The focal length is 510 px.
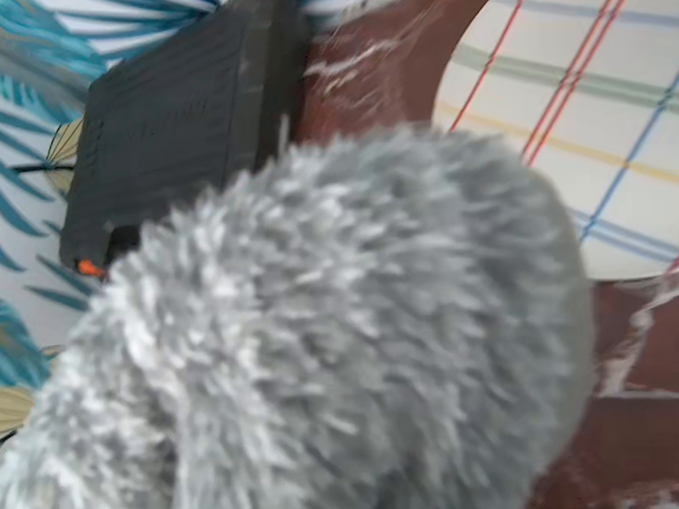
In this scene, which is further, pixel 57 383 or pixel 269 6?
pixel 269 6

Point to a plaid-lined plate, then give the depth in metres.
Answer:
(676, 80), 0.383 metres

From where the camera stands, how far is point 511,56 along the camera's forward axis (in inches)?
17.60

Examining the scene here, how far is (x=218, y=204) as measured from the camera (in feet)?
0.22

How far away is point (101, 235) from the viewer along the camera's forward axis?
23.91 inches

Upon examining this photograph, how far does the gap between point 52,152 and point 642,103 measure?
0.73 m

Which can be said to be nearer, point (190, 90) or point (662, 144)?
point (662, 144)

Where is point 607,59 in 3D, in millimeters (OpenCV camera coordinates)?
(182, -127, 409)

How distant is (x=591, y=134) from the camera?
40.2 centimetres

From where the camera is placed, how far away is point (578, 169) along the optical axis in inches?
15.79

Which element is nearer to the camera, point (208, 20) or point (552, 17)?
point (552, 17)

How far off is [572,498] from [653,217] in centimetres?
17.5

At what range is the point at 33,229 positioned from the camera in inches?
27.53

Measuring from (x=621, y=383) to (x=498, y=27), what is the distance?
27.1cm

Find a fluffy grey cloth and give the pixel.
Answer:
(282, 381)

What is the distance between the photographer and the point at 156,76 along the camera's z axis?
61.2cm

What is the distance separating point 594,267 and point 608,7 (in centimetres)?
17.9

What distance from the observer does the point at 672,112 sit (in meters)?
0.38

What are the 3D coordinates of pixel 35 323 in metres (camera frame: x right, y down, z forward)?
(-0.454, 0.096, 0.692)
